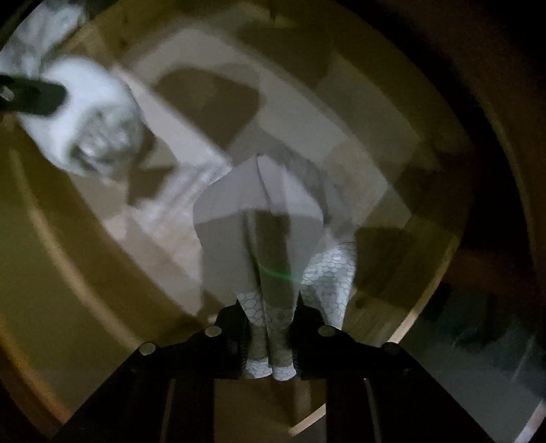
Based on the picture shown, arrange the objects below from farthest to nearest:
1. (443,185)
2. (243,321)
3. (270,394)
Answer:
(443,185), (270,394), (243,321)

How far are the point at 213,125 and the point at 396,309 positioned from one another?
199mm

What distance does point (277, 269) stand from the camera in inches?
3.68

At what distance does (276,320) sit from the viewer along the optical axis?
87 millimetres

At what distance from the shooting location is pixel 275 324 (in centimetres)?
8.6

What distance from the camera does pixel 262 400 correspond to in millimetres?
115

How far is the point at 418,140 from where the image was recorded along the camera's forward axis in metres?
0.192

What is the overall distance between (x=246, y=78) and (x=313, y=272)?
177 millimetres

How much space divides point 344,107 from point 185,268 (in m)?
0.204

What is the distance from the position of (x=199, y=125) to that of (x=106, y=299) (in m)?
0.150

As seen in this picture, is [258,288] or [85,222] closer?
[258,288]

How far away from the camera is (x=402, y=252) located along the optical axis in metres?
0.161

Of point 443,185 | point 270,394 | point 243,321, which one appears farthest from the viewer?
point 443,185

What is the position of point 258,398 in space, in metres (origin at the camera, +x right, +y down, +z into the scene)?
(-0.010, 0.124, 0.116)

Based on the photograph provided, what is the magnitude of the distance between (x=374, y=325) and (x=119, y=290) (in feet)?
0.584

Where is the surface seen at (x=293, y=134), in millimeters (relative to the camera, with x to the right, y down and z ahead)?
(18, -74, 175)

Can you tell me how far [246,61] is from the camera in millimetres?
171

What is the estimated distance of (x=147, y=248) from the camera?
0.156 meters

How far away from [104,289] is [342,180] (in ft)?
0.657

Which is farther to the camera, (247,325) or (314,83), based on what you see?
(314,83)

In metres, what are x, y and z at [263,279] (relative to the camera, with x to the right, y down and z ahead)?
(-0.004, 0.026, 0.093)

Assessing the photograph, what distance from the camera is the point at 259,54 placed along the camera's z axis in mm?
173
